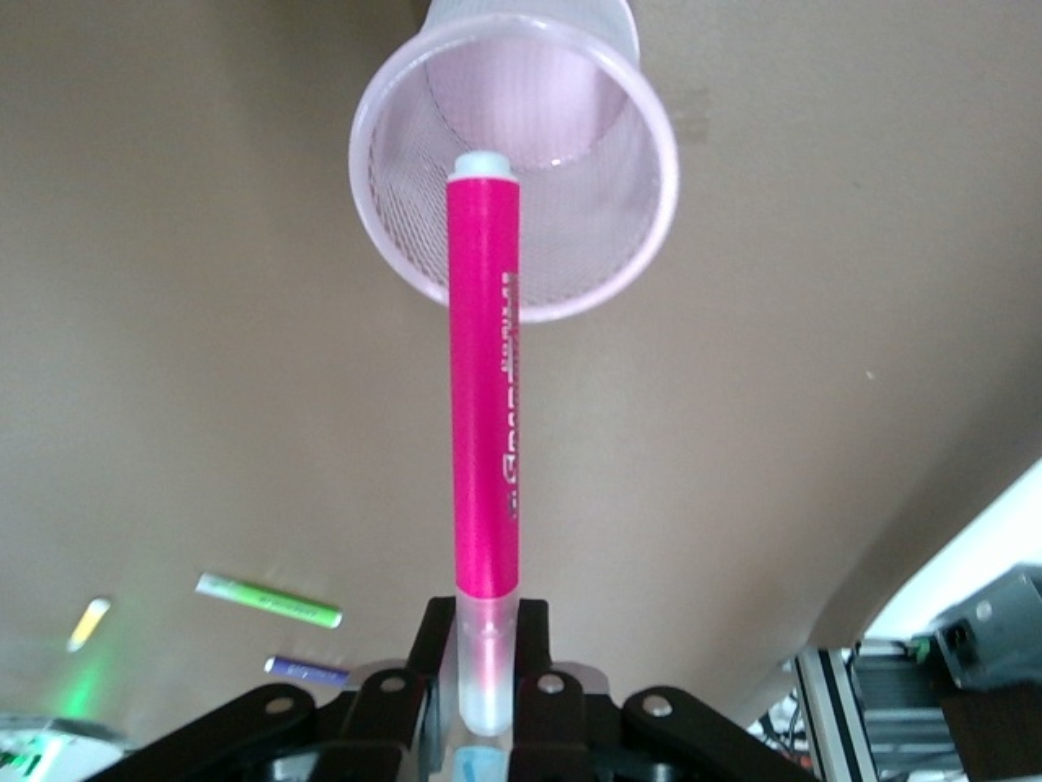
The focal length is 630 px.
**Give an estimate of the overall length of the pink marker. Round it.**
13 cm

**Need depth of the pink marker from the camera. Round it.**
12 cm

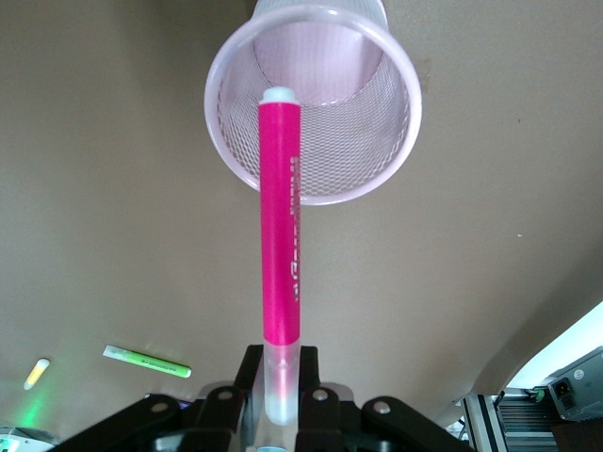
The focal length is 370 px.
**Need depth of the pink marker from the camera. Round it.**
12 cm

